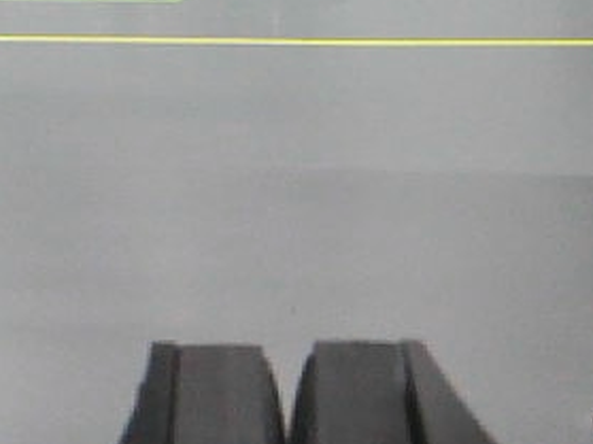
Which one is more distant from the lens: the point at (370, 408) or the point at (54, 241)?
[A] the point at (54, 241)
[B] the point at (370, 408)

[A]

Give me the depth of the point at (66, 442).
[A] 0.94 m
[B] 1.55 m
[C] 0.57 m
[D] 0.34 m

[B]

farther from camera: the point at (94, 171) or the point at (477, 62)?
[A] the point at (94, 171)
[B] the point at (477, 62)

[B]

